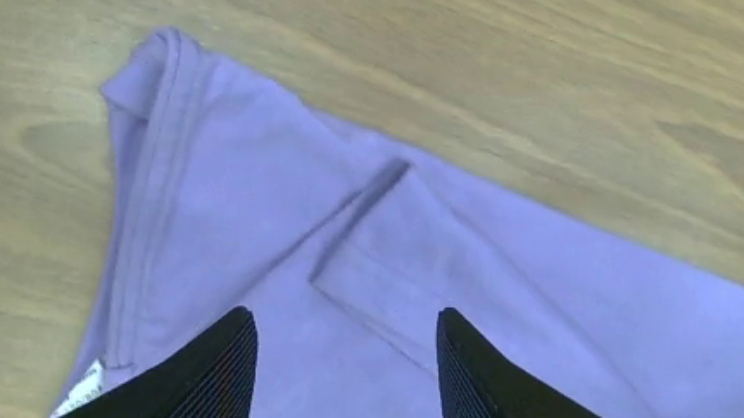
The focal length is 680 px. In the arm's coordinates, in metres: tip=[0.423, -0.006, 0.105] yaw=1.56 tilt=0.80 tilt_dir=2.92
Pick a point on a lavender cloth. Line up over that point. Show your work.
Lavender cloth: at (283, 209)
Where the gripper would land: (299, 260)
Error right in the image ≈ -0.005 m
Error up in the image ≈ 0.018 m
Image right, in the arm's axes = (cos(yaw), sin(yaw)) = (cos(1.56), sin(1.56)) = (0.011, 1.000)
Image up, in the arm's axes = (-sin(yaw), cos(yaw)) = (-1.000, 0.011)
Move = error right * image right + error up * image up = -0.005 * (0.011, 1.000) + 0.018 * (-1.000, 0.011) = (-0.018, -0.005) m
Goal = tip + move = (0.423, -0.006) + (-0.018, -0.005) = (0.405, -0.011) m
Length of the move = sqrt((-0.018)^2 + (-0.005)^2) = 0.019 m
Lined up before the move (within 0.02 m)? 0.019 < 0.02, so yes
